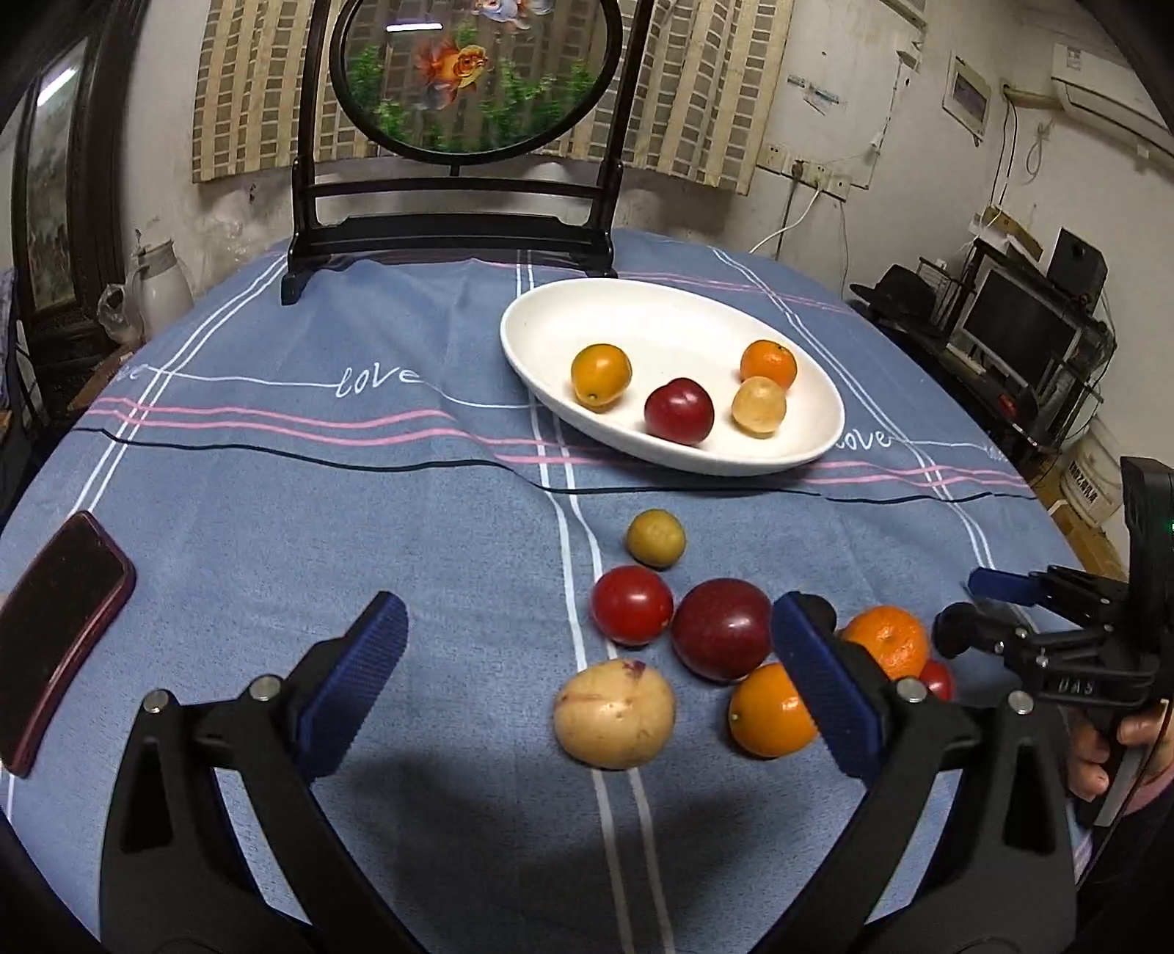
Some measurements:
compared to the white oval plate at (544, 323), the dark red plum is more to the right in this shot.
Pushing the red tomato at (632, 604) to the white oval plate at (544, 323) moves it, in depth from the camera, farther
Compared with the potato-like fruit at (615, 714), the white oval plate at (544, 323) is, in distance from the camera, farther.
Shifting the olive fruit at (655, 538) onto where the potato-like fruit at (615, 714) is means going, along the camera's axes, 2 centimeters to the left, 5 centimeters down and 7 centimeters back.
